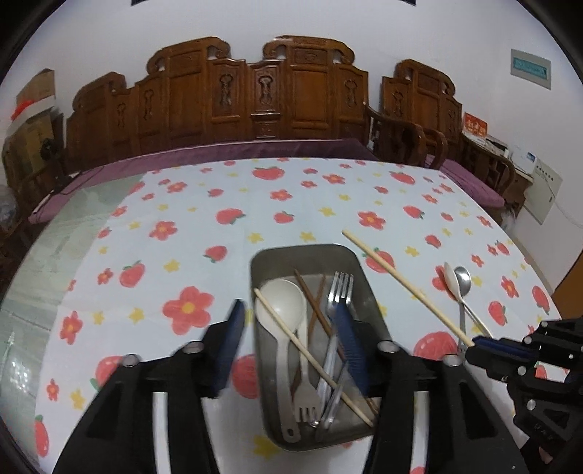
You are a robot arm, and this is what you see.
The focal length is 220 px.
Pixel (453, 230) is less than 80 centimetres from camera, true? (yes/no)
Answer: Yes.
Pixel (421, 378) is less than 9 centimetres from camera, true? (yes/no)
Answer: Yes.
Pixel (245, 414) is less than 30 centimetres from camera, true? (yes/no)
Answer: Yes.
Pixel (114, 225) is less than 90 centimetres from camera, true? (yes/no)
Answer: Yes.
